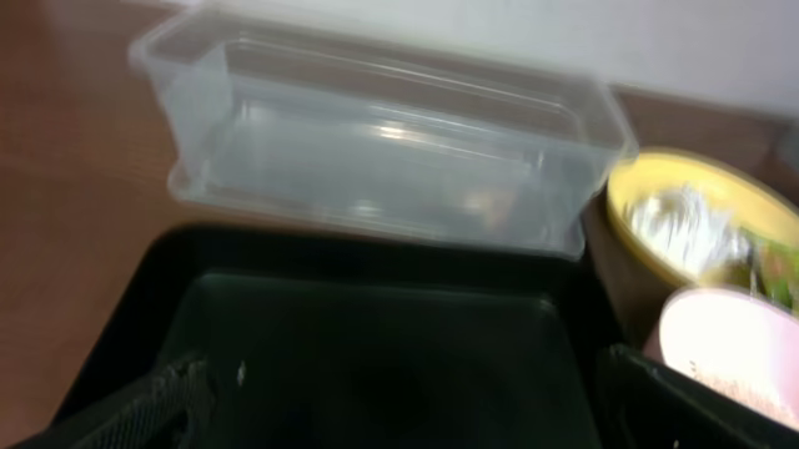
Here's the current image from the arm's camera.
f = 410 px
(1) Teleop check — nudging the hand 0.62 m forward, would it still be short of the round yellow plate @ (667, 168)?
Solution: No.
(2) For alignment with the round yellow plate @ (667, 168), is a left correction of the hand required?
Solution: No.
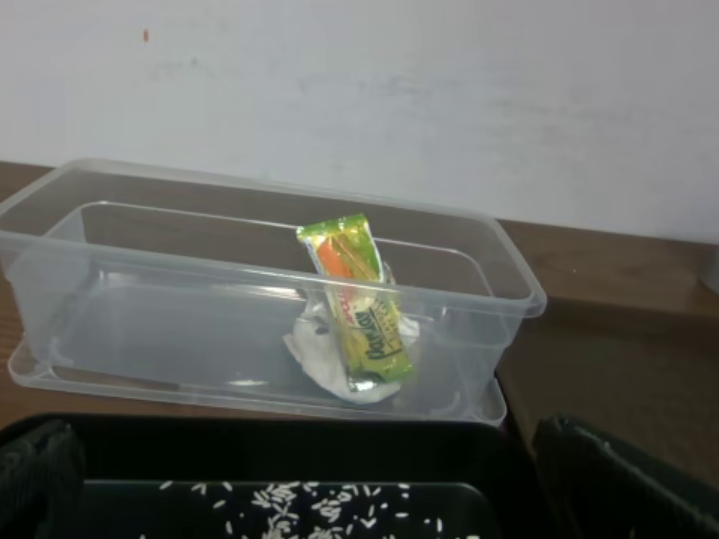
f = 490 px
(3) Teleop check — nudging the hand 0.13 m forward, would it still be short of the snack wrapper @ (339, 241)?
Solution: Yes.
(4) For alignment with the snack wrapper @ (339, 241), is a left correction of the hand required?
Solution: No.
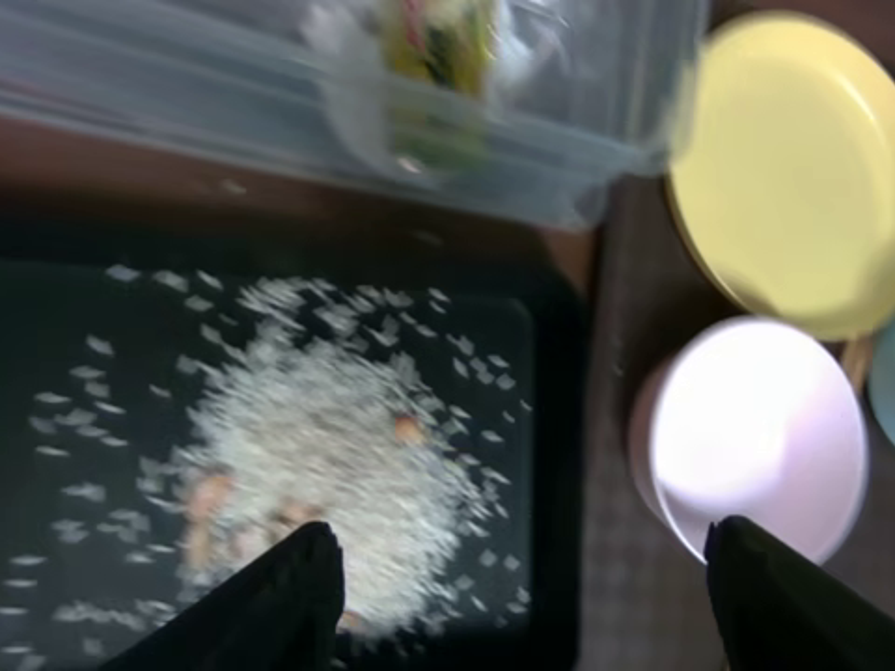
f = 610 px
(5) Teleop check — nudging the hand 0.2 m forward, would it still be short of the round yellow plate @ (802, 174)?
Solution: Yes.
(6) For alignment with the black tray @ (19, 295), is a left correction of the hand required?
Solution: Yes.
